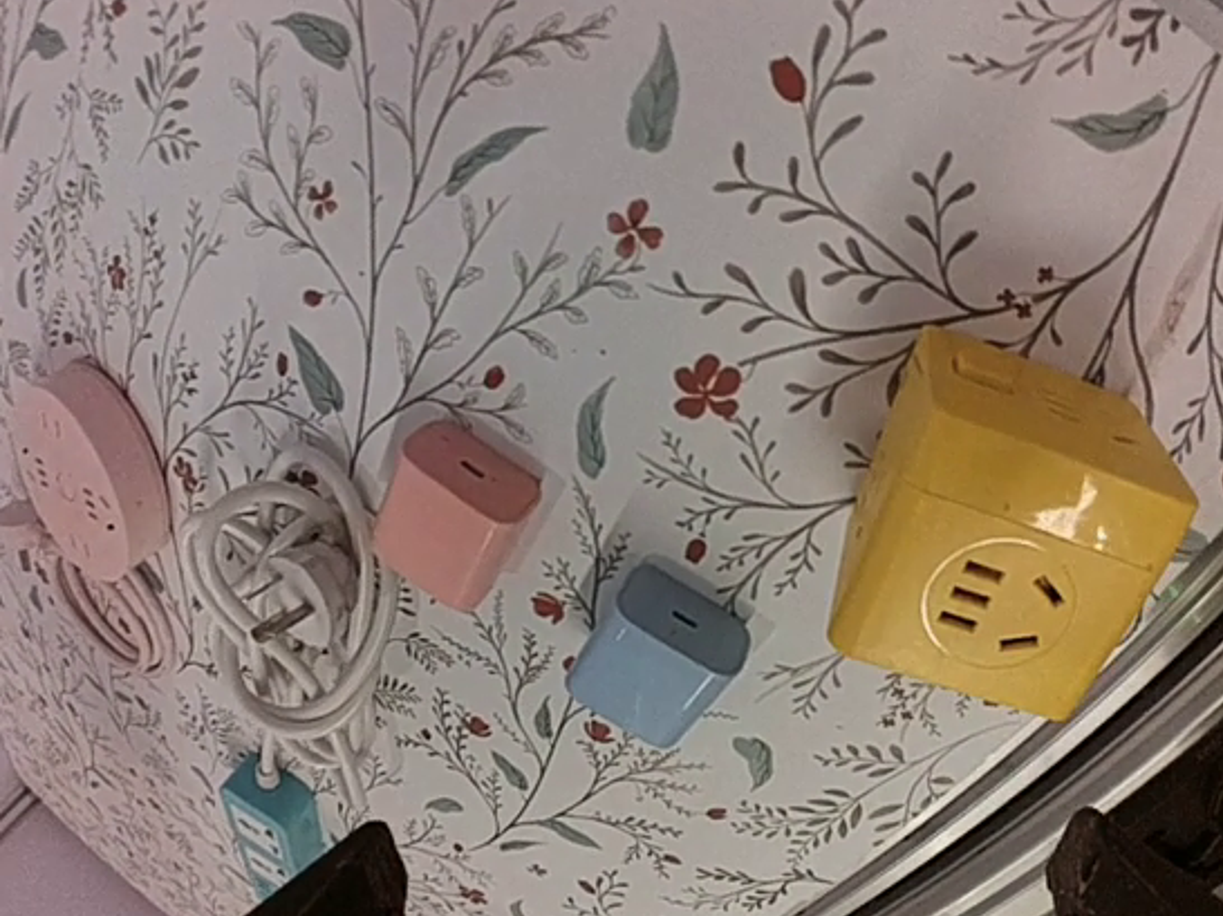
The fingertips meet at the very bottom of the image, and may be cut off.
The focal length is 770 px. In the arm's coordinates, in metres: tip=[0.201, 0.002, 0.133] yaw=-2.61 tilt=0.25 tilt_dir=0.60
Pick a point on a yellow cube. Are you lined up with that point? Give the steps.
Yellow cube: pixel (1009, 549)
Spot straight below the gripper: (841, 473)
Offset right in the picture: about 0.038 m
Offset up in the picture: about 0.015 m (measured in the arm's xy plane; from this camera angle, the point appears below the landing spot)
Picture right, in the arm's axes = (cos(yaw), sin(yaw)) = (cos(-2.61), sin(-2.61)) = (-0.862, -0.507)
Picture up, in the arm's axes = (-sin(yaw), cos(yaw)) = (0.507, -0.862)
Move = offset right * picture right + offset up * picture up = 0.038 * (-0.862, -0.507) + 0.015 * (0.507, -0.862) = (-0.025, -0.032) m
Goal = tip + move = (0.201, 0.002) + (-0.025, -0.032) = (0.176, -0.030) m
Distance to move = sqrt((-0.025)^2 + (-0.032)^2) = 0.041 m
Lined up (within 0.02 m)? 0.041 >= 0.02, so no
